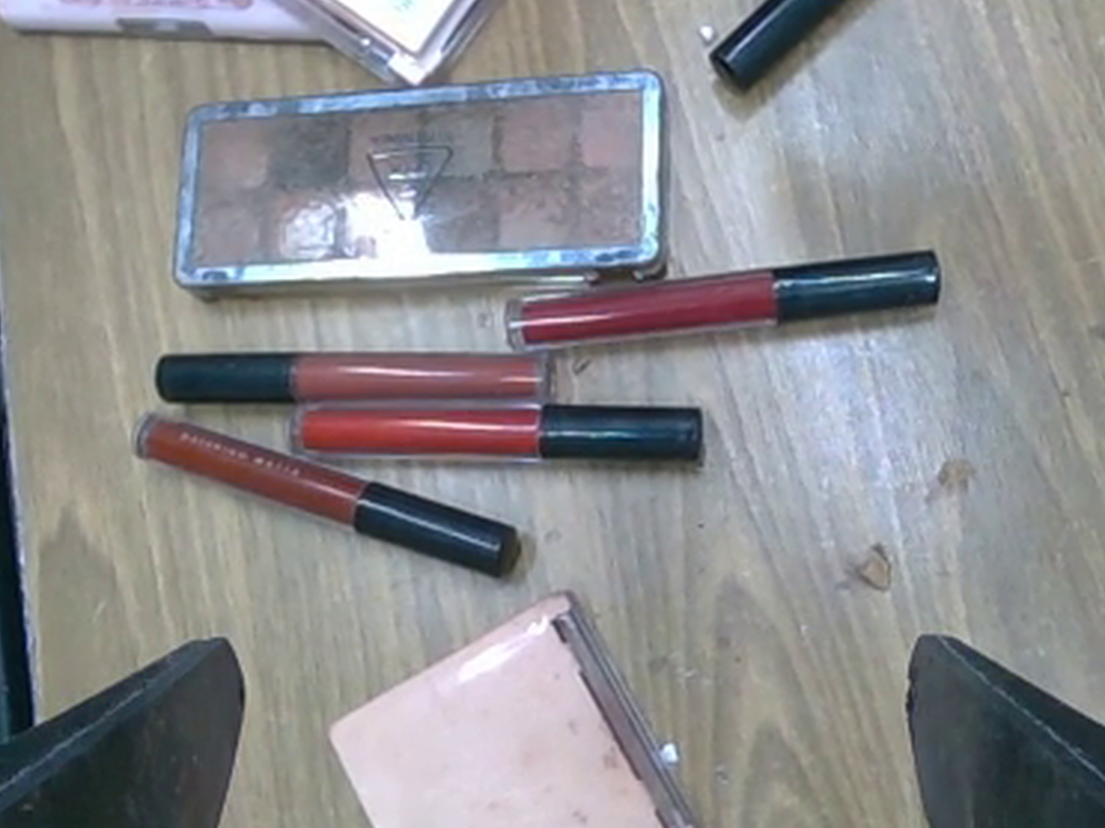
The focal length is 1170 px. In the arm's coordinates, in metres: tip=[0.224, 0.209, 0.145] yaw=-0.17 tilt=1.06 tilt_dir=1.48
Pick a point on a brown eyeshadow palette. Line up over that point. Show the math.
Brown eyeshadow palette: pixel (421, 183)
Where the gripper would land: (673, 697)
Error right in the picture ~ -0.061 m
Error up in the picture ~ 0.131 m
Picture right, in the arm's axes = (cos(yaw), sin(yaw)) = (cos(-0.17), sin(-0.17)) = (0.986, -0.169)
Picture up, in the arm's axes = (-sin(yaw), cos(yaw)) = (0.169, 0.986)
Move = error right * picture right + error up * picture up = -0.061 * (0.986, -0.169) + 0.131 * (0.169, 0.986) = (-0.038, 0.139) m
Target = tip + move = (0.224, 0.209) + (-0.038, 0.139) = (0.186, 0.348) m
Length of the move = sqrt((-0.038)**2 + 0.139**2) = 0.144 m
Lined up before moving (within 0.02 m)? 0.144 >= 0.02, so no
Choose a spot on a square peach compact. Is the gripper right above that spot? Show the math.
Square peach compact: pixel (513, 790)
Where the gripper would land: (673, 697)
Error right in the picture ~ -0.036 m
Error up in the picture ~ -0.021 m
Picture right, in the arm's axes = (cos(yaw), sin(yaw)) = (cos(-0.17), sin(-0.17)) = (0.986, -0.169)
Picture up, in the arm's axes = (-sin(yaw), cos(yaw)) = (0.169, 0.986)
Move = error right * picture right + error up * picture up = -0.036 * (0.986, -0.169) + (-0.021) * (0.169, 0.986) = (-0.039, -0.015) m
Target = tip + move = (0.224, 0.209) + (-0.039, -0.015) = (0.185, 0.194) m
Length of the move = sqrt((-0.039)**2 + (-0.015)**2) = 0.042 m
Lined up (within 0.02 m)? 0.042 >= 0.02, so no
